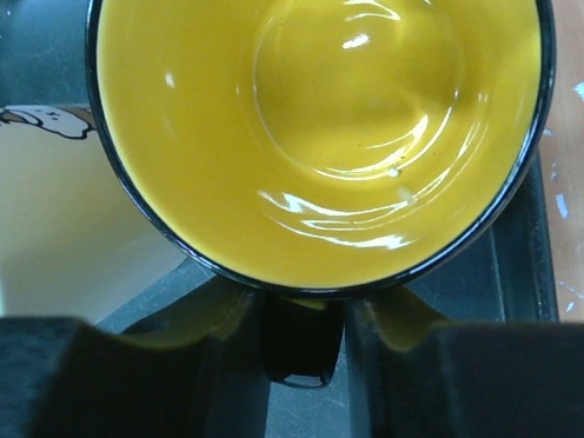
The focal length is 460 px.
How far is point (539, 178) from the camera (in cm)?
13.8
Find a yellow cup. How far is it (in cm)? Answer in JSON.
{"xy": [323, 78], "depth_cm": 13.2}
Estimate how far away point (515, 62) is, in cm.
9.3
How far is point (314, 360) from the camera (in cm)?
10.9
